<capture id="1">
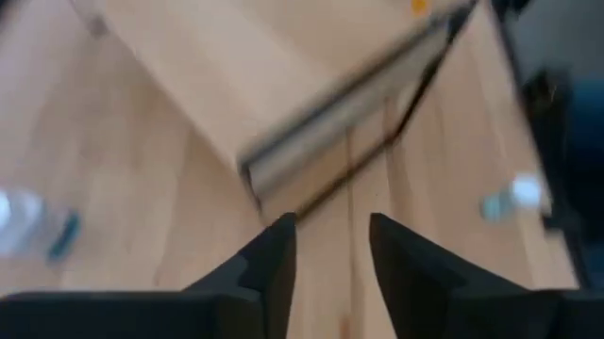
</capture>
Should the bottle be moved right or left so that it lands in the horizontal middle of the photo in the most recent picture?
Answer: right
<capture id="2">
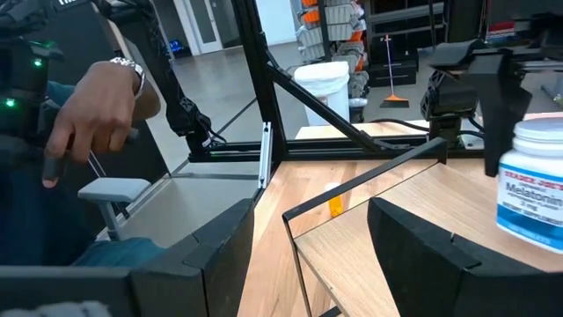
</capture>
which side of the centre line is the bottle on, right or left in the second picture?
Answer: right
